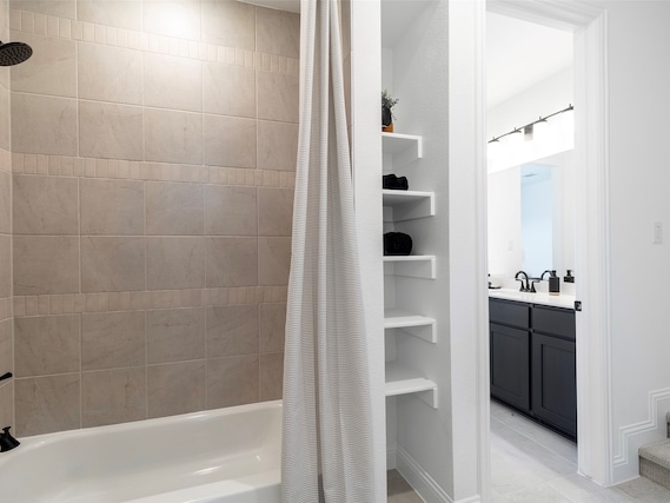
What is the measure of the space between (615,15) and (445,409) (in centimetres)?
218

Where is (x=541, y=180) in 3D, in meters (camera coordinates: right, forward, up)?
(1.71, 3.15, 0.59)

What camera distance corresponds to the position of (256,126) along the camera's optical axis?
2.08m

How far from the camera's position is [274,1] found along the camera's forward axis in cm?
205

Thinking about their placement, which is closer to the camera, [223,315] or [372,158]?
[372,158]

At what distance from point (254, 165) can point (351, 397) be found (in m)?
1.34

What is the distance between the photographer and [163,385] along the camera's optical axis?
6.24 ft

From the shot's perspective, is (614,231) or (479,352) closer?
(479,352)

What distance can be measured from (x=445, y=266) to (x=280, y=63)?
1.48m

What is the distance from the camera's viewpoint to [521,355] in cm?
266

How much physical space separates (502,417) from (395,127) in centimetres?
218

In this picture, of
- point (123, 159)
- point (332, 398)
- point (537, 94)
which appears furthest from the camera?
point (537, 94)

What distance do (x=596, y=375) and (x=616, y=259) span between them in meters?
0.60

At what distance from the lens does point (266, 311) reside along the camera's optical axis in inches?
83.3

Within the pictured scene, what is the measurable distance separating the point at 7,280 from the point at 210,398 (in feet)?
3.57

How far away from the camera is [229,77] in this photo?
6.61 ft

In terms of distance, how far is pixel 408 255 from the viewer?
5.78ft

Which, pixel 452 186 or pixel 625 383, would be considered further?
pixel 625 383

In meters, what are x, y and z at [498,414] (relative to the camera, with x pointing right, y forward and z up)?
(1.21, 2.79, -1.20)

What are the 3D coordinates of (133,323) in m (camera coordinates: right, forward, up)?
(-1.01, 1.85, -0.36)

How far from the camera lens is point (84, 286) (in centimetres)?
176

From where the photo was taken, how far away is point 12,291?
5.38 ft

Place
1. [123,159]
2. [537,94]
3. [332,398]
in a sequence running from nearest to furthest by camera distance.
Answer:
[332,398] < [123,159] < [537,94]
